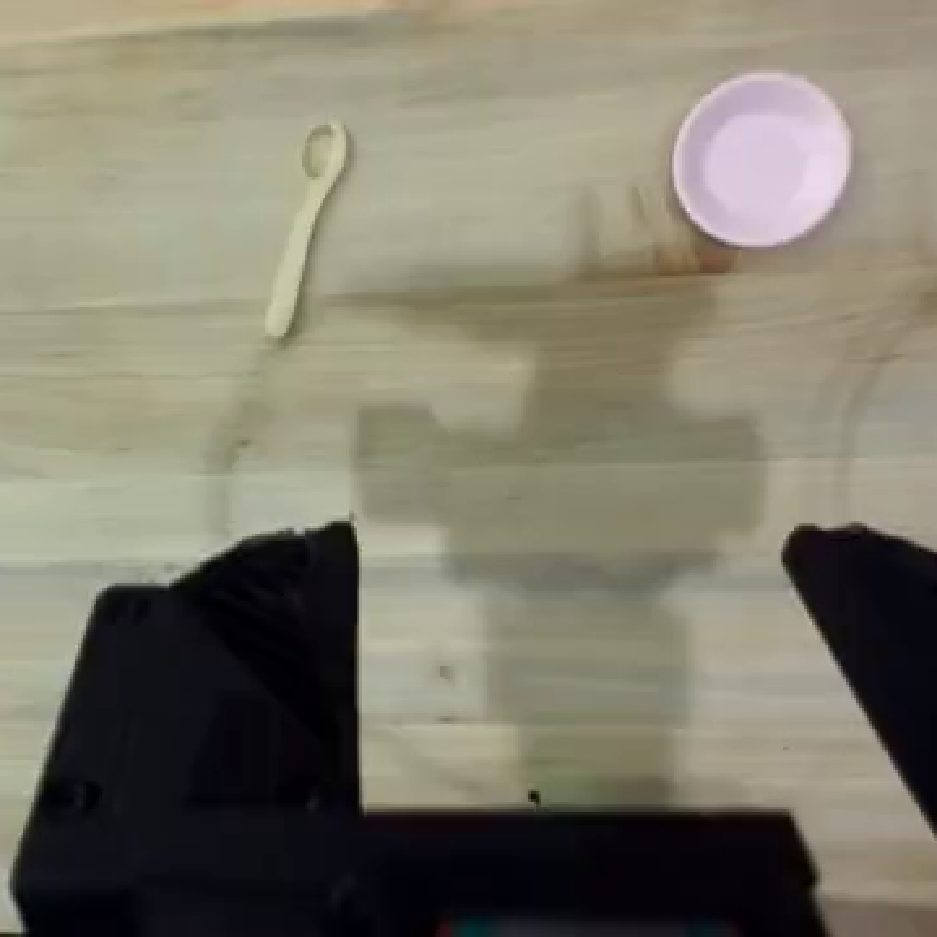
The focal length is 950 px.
- Does the pink plate measure less than 100 mm from side to side? (yes/no)
- yes
- From this vantage point, how far off is the pink plate? Use a full sentence.
- The range from the camera to the pink plate is 446 mm.
- How far are the pink plate located at column 763, row 147 and the spoon located at column 324, row 173 from each other? Use a full sentence.
- The actual distance between the pink plate located at column 763, row 147 and the spoon located at column 324, row 173 is close to 211 mm.
